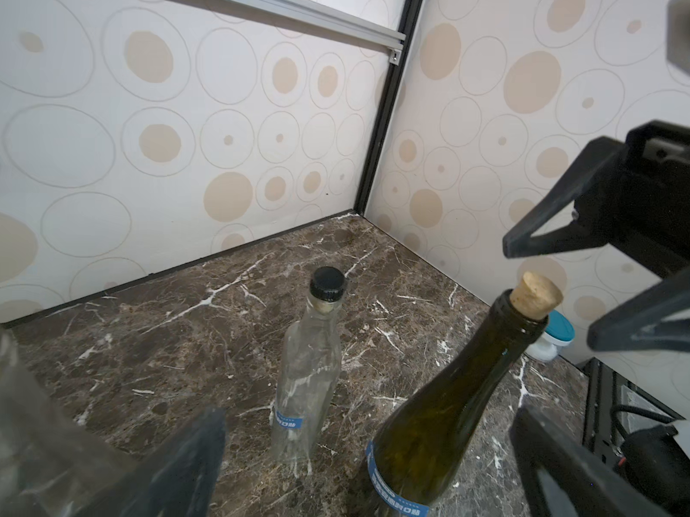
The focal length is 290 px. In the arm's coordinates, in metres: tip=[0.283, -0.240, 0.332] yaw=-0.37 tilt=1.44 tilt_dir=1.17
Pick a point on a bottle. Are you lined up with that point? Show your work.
Bottle: pixel (312, 352)
Where the gripper would land, going straight down: below the image
Offset right in the image ≈ -0.020 m
Offset up in the image ≈ 0.116 m
Image right, in the arm's axes = (cos(yaw), sin(yaw)) = (cos(-0.37), sin(-0.37)) = (0.932, -0.362)
Image up, in the arm's axes = (-sin(yaw), cos(yaw)) = (0.362, 0.932)
Move = offset right · image right + offset up · image up = -0.020 · (0.932, -0.362) + 0.116 · (0.362, 0.932) = (0.023, 0.115) m
New position = tip + move = (0.283, -0.240) + (0.023, 0.115) = (0.306, -0.125) m
Length of the move = √(0.023² + 0.115²) = 0.117 m
Lined up (within 0.02 m)? 0.117 ≥ 0.02, so no
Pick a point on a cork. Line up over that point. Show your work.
Cork: pixel (536, 297)
Where the gripper would land, going straight down: below the image
Offset right in the image ≈ 0.084 m
Offset up in the image ≈ 0.062 m
Image right, in the arm's axes = (cos(yaw), sin(yaw)) = (cos(-0.37), sin(-0.37)) = (0.932, -0.362)
Image up, in the arm's axes = (-sin(yaw), cos(yaw)) = (0.362, 0.932)
Move = offset right · image right + offset up · image up = 0.084 · (0.932, -0.362) + 0.062 · (0.362, 0.932) = (0.101, 0.027) m
New position = tip + move = (0.283, -0.240) + (0.101, 0.027) = (0.384, -0.213) m
Length of the move = √(0.101² + 0.027²) = 0.105 m
Lined up before the move (within 0.02 m)? 0.105 ≥ 0.02, so no
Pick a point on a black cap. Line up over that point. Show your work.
Black cap: pixel (329, 278)
Where the gripper would land, going straight down: below the image
Offset right in the image ≈ -0.018 m
Offset up in the image ≈ 0.130 m
Image right, in the arm's axes = (cos(yaw), sin(yaw)) = (cos(-0.37), sin(-0.37)) = (0.932, -0.362)
Image up, in the arm's axes = (-sin(yaw), cos(yaw)) = (0.362, 0.932)
Move = offset right · image right + offset up · image up = -0.018 · (0.932, -0.362) + 0.130 · (0.362, 0.932) = (0.030, 0.128) m
New position = tip + move = (0.283, -0.240) + (0.030, 0.128) = (0.313, -0.112) m
Length of the move = √(0.030² + 0.128²) = 0.131 m
Lined up before the move (within 0.02 m)? 0.131 ≥ 0.02, so no
